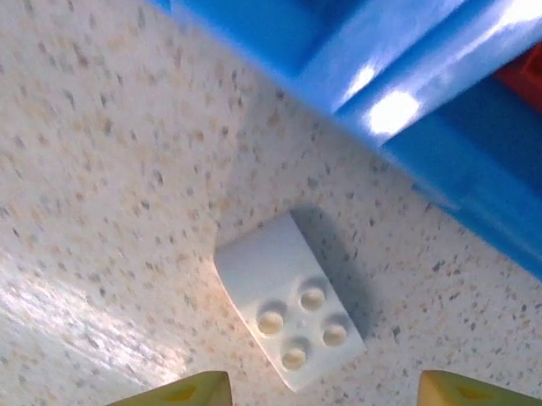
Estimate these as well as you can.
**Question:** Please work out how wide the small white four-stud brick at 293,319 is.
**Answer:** I'd say 0.031 m.

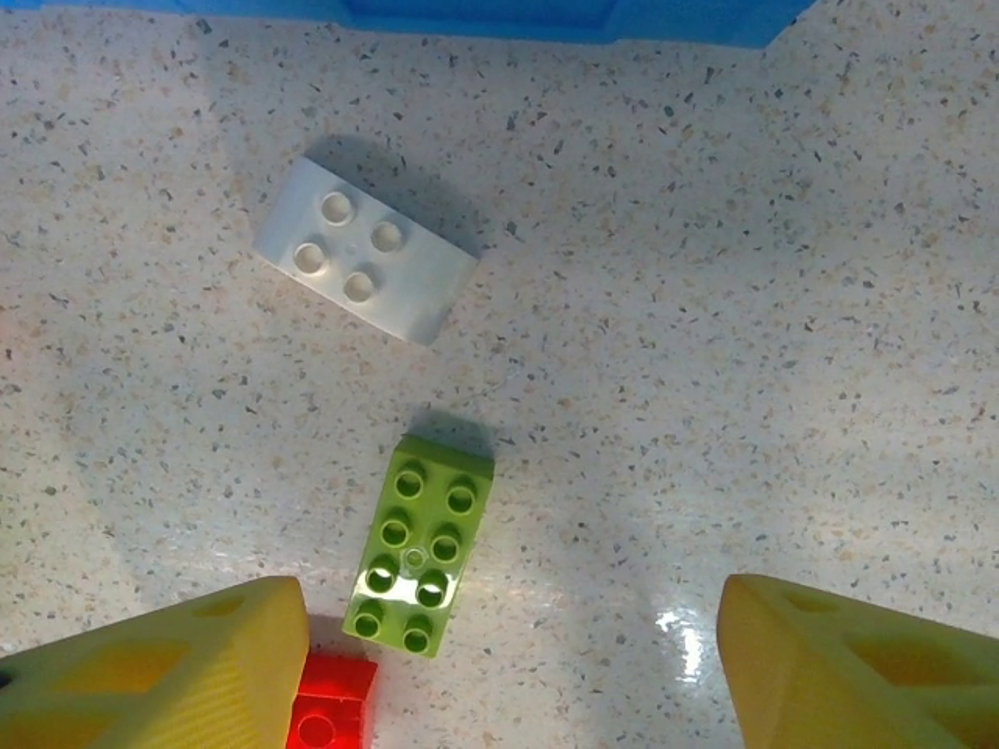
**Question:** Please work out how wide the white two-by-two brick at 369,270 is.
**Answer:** I'd say 0.031 m.

